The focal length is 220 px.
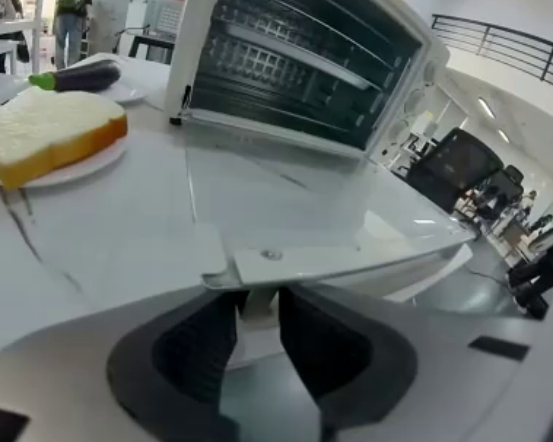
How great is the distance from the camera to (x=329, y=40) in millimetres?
224

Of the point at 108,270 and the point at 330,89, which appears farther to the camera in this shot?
the point at 330,89

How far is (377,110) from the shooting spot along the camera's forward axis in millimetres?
342

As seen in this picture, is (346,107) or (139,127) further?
(346,107)

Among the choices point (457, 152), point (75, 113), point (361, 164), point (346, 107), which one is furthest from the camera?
point (457, 152)

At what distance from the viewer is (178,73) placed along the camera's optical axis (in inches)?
7.04

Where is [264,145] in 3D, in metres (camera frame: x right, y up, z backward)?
(-0.016, 0.106, -0.295)

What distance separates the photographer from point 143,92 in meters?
0.28

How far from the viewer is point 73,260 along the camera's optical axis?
98 mm

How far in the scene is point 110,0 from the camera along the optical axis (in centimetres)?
179.8

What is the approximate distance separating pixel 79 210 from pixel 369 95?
0.42 meters

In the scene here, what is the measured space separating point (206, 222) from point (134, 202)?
56 mm

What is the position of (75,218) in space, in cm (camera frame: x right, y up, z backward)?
(-13.1, -0.5, -11.2)

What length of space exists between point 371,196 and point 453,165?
129.2cm

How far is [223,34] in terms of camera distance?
0.18m

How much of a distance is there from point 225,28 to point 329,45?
0.14m

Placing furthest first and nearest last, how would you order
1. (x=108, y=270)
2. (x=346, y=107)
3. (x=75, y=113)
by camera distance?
1. (x=346, y=107)
2. (x=75, y=113)
3. (x=108, y=270)

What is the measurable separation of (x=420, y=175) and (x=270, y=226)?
144.8 centimetres

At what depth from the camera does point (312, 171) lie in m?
0.29

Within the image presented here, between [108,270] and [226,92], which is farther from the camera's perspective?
[226,92]

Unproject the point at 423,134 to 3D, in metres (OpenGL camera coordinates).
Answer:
(1.981, 1.037, -2.494)

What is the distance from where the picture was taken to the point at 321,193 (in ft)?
0.84

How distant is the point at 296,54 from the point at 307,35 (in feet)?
0.09
